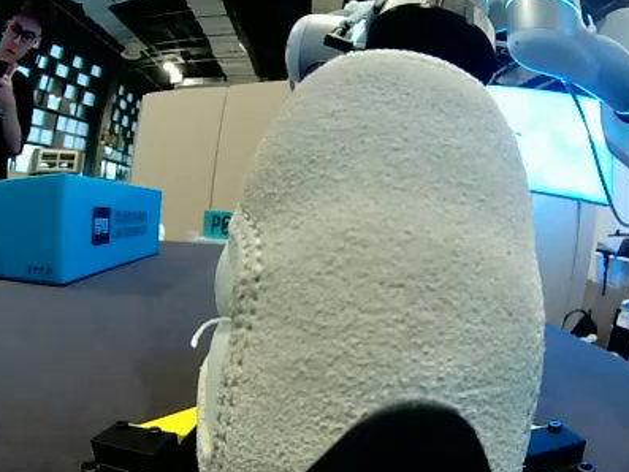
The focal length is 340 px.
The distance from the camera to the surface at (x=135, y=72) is 5.48 m.
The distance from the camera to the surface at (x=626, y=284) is 1.81 m.
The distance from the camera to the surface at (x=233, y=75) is 5.70 m.
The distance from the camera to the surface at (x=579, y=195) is 1.39 m.
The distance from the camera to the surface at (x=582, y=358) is 0.24 m.
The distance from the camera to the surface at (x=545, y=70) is 0.36 m.
